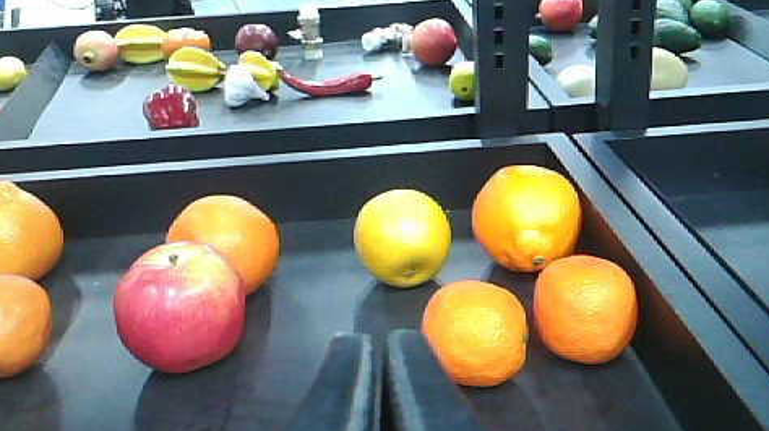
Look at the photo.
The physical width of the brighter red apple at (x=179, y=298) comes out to 0.092 m.
